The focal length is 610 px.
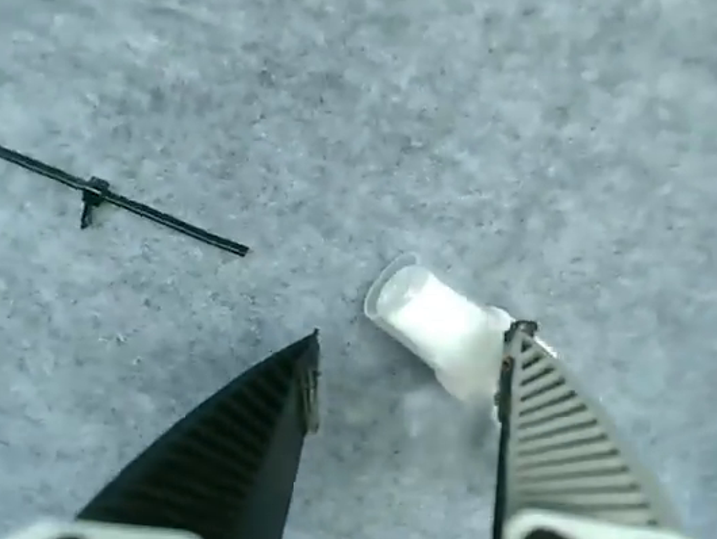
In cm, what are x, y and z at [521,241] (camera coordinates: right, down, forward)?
(3.5, -0.6, 13.4)

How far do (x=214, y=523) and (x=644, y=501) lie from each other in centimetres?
5.8

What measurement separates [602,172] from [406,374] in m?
0.07

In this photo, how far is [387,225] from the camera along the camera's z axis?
0.437 feet

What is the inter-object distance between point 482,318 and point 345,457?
0.06 metres

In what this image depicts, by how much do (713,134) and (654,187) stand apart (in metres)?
0.01

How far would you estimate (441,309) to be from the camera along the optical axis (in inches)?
5.52

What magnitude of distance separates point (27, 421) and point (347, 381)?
0.310ft

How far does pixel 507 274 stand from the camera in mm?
139

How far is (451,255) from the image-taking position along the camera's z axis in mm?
137

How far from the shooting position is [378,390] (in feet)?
0.53

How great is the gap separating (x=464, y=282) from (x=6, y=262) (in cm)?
10.9

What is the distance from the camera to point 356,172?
127 mm

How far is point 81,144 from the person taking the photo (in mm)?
127

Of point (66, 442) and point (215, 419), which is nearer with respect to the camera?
point (215, 419)

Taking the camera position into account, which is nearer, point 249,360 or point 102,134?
point 102,134

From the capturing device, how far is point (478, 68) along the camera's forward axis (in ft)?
0.38

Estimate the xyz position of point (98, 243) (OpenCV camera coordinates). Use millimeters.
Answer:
(-60, -6, 140)

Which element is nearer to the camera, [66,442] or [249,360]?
[249,360]

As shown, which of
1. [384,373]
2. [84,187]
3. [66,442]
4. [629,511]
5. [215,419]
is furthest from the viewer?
[66,442]

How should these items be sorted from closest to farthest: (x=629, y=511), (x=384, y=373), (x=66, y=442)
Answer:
(x=629, y=511) < (x=384, y=373) < (x=66, y=442)

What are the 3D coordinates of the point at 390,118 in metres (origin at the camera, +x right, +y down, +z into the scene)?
(0.006, -0.030, 0.120)

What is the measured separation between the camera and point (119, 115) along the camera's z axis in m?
0.12
